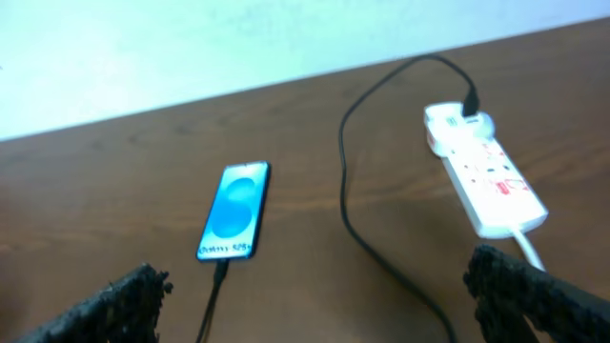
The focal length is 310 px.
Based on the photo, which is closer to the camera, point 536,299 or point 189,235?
point 536,299

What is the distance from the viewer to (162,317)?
1.099ft

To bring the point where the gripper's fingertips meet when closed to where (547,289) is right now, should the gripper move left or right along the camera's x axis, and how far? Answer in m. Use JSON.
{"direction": "right", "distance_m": 0.055}

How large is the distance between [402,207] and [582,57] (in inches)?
15.68

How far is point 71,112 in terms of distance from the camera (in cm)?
70.5

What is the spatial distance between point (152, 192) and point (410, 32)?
0.53m

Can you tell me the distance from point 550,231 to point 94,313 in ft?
1.23

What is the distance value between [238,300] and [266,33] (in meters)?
0.46

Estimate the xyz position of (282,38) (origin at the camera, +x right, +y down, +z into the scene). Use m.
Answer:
(-0.036, -0.245, 0.574)

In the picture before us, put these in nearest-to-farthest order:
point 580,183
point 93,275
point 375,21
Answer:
point 580,183
point 93,275
point 375,21

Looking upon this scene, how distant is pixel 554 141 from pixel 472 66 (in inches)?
8.12

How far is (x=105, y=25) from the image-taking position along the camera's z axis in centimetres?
56.6

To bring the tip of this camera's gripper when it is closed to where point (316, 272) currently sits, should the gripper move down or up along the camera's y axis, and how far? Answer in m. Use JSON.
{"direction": "down", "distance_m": 0.074}

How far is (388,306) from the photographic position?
28.8 centimetres

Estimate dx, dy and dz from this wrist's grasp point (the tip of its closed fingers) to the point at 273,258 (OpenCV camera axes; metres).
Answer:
(-0.033, 0.066, 0.259)

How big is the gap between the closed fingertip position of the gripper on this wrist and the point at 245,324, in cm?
25.1

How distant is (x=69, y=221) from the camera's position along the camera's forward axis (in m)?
0.48

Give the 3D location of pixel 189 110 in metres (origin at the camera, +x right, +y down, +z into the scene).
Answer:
(-0.235, -0.124, 0.645)

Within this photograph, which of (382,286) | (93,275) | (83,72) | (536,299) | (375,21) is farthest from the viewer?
(83,72)

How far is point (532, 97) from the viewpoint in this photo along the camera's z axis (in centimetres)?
43.7

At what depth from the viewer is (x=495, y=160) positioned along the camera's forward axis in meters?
0.34

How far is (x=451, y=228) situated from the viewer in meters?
0.33

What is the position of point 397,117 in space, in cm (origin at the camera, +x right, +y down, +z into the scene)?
(14.8, -8.1, 47.6)

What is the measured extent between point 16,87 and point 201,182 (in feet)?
1.77

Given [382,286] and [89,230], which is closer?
[382,286]

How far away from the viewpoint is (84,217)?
1.582ft
